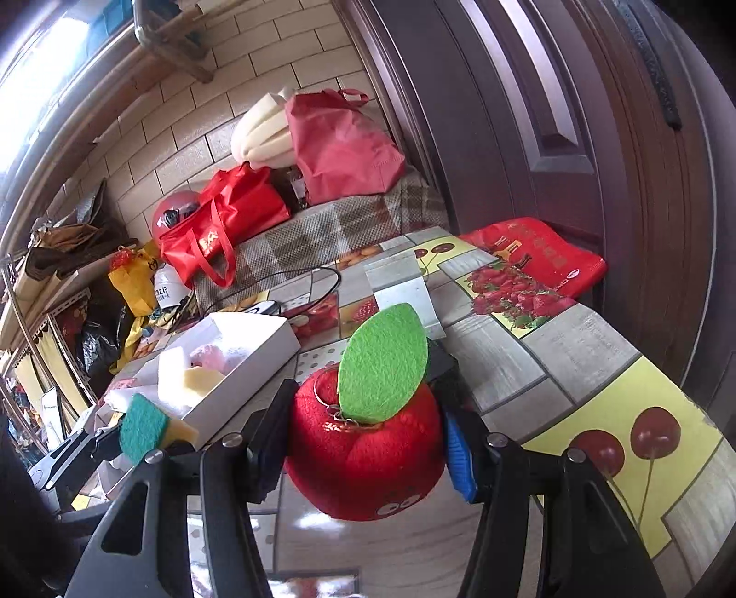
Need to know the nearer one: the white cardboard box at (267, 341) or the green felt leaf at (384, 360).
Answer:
The green felt leaf is the nearer one.
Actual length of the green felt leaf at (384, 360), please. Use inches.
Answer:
That's around 1.6 inches.
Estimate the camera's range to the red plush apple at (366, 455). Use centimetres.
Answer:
Approximately 7.4 centimetres.
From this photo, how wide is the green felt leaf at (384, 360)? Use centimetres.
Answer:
Roughly 2.5 centimetres.
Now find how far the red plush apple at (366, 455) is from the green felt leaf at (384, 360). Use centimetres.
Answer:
Straight line: 2.9 centimetres.
